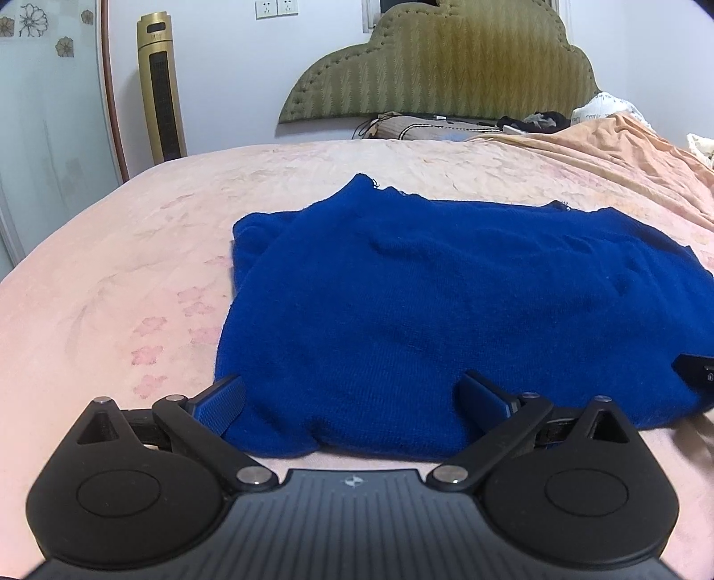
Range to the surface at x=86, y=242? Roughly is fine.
Measured from the camera, the surface at x=86, y=242 is 29 cm away.

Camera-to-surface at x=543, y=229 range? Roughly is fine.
The image puts the surface at x=543, y=229 at a depth of 27 cm.

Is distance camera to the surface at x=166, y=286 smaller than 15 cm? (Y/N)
N

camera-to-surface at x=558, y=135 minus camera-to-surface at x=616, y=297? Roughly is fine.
The distance from the camera to the surface at x=558, y=135 exceeds that to the surface at x=616, y=297 by 47 cm.

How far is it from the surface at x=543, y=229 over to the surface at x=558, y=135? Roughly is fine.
The distance separating the surface at x=543, y=229 and the surface at x=558, y=135 is roughly 60 cm.

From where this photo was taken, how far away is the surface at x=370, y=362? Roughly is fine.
The image puts the surface at x=370, y=362 at a depth of 15 cm.

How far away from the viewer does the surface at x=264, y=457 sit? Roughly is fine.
From where the picture was taken, the surface at x=264, y=457 is about 12 cm away.

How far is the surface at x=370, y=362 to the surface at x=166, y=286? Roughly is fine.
Measured in 3D, the distance from the surface at x=370, y=362 to the surface at x=166, y=286 is 16 cm.

